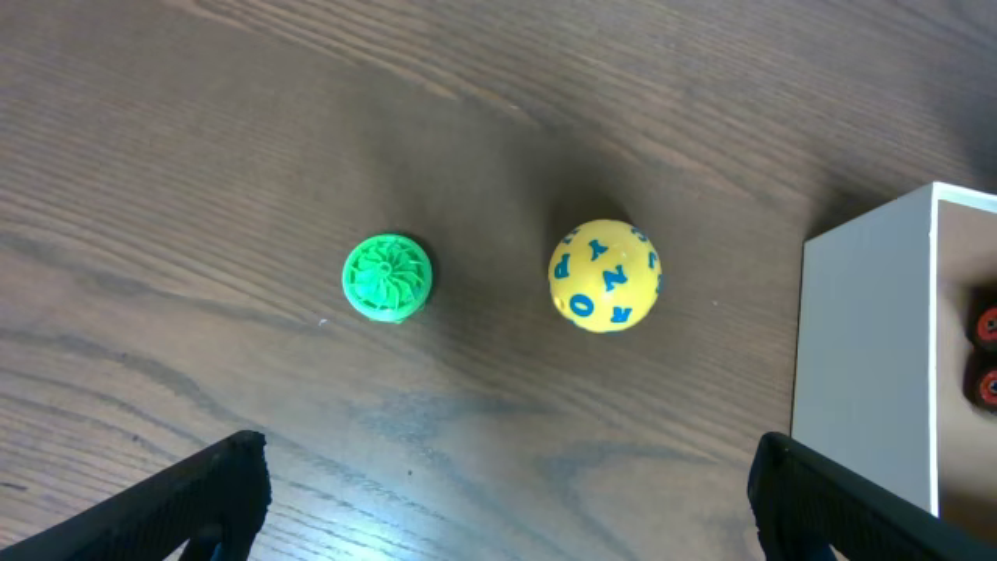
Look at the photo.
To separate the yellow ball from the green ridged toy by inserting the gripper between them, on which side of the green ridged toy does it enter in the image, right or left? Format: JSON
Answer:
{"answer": "right"}
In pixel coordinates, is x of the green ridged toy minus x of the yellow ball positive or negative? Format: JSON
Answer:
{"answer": "negative"}
